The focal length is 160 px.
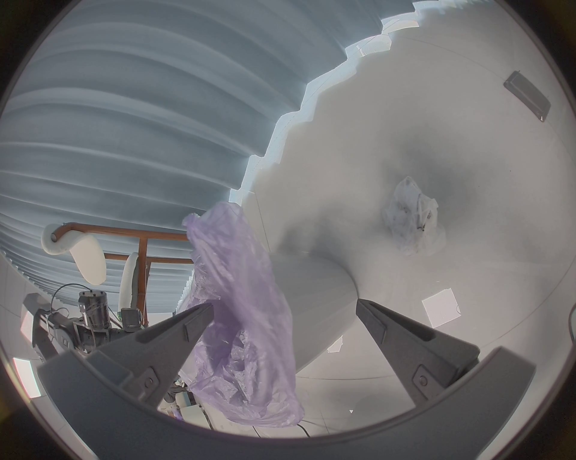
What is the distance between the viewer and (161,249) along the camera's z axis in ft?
2.662

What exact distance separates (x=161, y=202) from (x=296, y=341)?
0.820m

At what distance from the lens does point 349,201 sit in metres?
0.319

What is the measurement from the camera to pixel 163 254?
84.1cm

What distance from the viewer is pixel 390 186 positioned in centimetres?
25.3

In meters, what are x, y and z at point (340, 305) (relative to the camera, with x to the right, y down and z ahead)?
(0.082, 0.113, 0.217)

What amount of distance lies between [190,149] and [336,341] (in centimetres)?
74.2

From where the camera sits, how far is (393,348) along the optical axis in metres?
0.055

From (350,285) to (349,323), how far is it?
0.072m

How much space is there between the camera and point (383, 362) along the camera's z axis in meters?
0.205

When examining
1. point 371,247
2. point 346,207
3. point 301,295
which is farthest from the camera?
point 346,207

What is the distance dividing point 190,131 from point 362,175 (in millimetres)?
587

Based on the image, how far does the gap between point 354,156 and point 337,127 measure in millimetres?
112

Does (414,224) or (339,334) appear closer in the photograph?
(414,224)

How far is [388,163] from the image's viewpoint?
0.254 meters

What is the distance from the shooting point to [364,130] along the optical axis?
0.959ft

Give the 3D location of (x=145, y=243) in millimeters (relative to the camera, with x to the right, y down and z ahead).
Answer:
(-500, 41, 431)

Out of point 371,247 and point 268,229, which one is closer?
point 371,247

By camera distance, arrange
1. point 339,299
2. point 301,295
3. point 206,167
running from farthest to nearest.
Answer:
point 206,167 → point 339,299 → point 301,295

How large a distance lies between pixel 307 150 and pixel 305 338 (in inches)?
17.64

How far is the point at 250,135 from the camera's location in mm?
486

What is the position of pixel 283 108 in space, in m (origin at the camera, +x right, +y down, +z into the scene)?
(-0.012, -0.458, 0.481)

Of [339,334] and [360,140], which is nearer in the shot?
[339,334]
